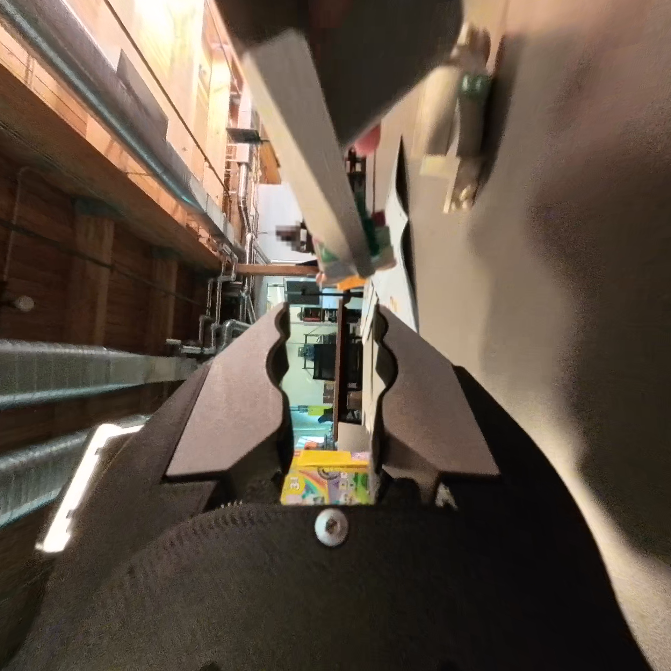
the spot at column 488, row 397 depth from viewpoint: 82 mm
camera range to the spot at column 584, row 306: 80 mm
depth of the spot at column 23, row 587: 2286 mm
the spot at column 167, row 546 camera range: 48 mm
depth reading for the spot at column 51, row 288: 2696 mm
